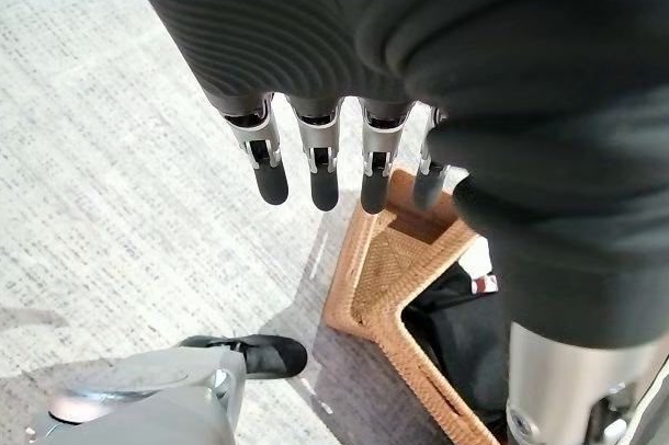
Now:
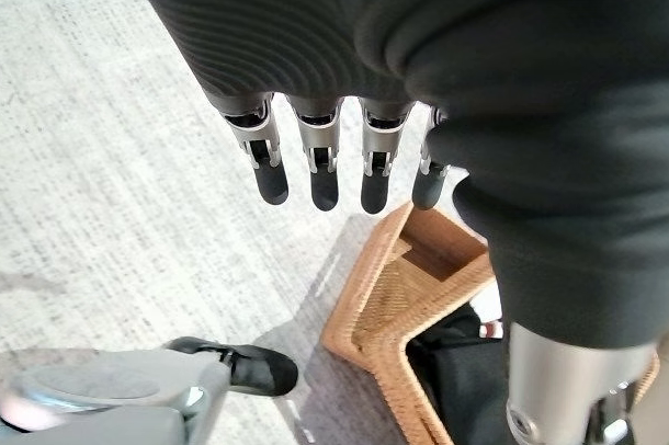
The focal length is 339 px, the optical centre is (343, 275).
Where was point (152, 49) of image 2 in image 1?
[101, 54]
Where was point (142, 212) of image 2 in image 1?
[125, 223]
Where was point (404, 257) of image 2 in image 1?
[390, 226]
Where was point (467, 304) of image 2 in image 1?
[456, 263]
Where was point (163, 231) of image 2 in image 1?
[150, 239]
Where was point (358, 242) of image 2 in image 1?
[343, 219]
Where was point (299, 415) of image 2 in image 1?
[315, 391]
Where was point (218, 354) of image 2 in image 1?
[228, 347]
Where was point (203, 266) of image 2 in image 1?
[196, 267]
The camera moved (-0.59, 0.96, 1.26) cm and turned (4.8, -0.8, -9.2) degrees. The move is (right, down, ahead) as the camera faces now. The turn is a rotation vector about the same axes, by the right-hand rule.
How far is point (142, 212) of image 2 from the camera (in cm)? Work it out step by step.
Same point in image 1: (125, 223)
Lens distortion: small
Without the rotation = (125, 223) rotated by (-4.8, 0.8, 9.2) degrees = (143, 219)
Parallax in y = 219 - 212 = 7 px, too small to triangulate
Depth ≈ 51.7 cm
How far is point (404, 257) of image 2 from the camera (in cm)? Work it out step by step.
Same point in image 1: (390, 226)
Lens distortion: small
Without the rotation = (390, 226) rotated by (-4.8, 0.8, 9.2) degrees = (399, 263)
Parallax in y = 263 - 257 = 6 px, too small to triangulate
Depth ≈ 64.2 cm
